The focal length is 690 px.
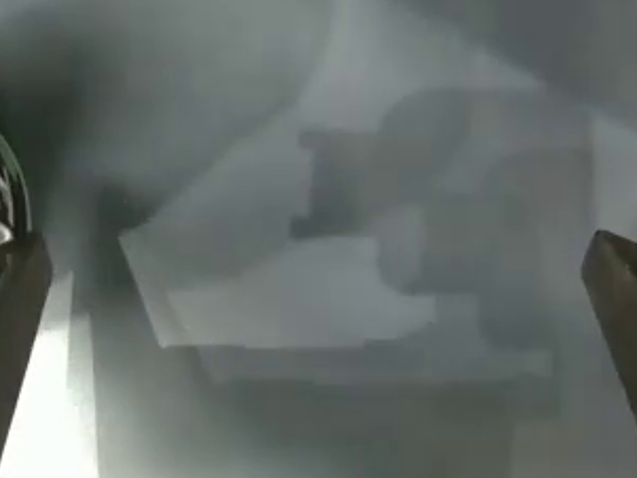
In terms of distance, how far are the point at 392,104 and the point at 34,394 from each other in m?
0.105

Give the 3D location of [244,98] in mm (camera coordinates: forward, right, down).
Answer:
(166, -17, -33)

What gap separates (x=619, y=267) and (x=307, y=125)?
0.077 metres

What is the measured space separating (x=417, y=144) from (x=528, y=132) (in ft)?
0.091

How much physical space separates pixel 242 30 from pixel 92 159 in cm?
4.8

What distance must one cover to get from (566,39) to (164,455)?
14.0 centimetres

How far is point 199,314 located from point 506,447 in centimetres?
7.4

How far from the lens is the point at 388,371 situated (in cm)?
15.6

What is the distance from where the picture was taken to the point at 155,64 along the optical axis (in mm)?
164

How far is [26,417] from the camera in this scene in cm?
14.2

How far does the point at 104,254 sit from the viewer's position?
152 millimetres

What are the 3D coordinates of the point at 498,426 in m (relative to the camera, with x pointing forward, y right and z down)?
(0.158, 0.040, 0.042)

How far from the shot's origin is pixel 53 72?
0.160 m

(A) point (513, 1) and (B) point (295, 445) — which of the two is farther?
(A) point (513, 1)

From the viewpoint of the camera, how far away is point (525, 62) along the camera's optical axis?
0.591 feet

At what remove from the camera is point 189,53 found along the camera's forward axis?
6.56 inches

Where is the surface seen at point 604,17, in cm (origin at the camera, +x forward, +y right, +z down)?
(18.7, 7.2, -5.6)

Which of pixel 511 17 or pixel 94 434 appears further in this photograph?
pixel 511 17

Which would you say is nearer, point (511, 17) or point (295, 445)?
point (295, 445)

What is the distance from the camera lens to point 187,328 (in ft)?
0.495

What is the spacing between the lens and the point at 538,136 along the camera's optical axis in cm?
17.6
